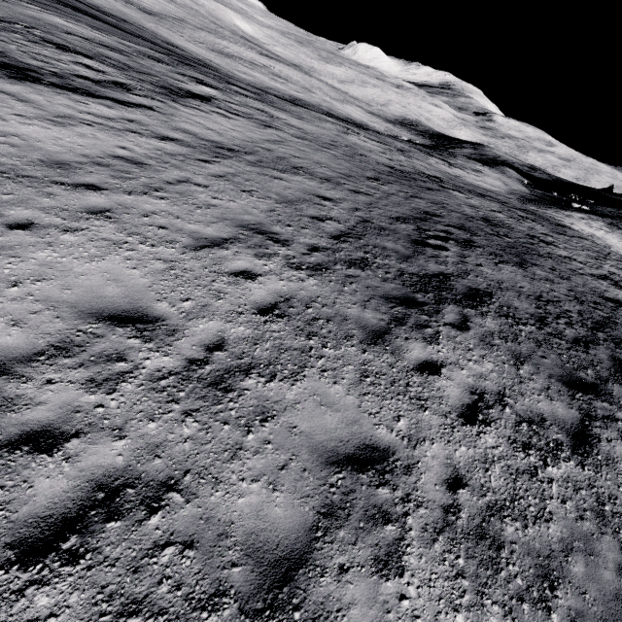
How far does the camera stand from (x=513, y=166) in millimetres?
74312

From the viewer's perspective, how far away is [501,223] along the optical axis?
16672mm

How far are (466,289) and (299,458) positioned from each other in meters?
7.05

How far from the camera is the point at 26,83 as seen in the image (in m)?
9.75

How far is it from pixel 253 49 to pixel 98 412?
311 ft

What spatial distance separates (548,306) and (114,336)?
11.7 meters

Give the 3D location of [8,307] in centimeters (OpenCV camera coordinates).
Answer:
(-426, -5, 438)

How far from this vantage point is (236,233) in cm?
752

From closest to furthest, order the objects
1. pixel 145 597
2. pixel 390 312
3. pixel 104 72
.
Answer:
pixel 145 597 < pixel 390 312 < pixel 104 72

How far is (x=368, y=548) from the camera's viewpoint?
11.8 feet

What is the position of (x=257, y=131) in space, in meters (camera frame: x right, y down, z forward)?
(-2.56, -8.52, 14.77)

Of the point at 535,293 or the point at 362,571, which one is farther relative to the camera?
the point at 535,293

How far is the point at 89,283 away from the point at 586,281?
17489 millimetres

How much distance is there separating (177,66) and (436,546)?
81.1 feet

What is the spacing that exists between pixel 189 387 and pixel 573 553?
5741 millimetres

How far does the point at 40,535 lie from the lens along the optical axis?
2.90 m

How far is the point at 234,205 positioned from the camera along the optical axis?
8539 mm

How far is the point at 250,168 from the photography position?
36.0 ft

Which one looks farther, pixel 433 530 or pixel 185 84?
pixel 185 84

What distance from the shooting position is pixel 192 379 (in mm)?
4523

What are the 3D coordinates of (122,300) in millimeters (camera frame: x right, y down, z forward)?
(-3066, -166, 5070)

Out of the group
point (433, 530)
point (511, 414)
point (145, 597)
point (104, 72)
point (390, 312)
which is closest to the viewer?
point (145, 597)

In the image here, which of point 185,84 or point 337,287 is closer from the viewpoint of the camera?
point 337,287
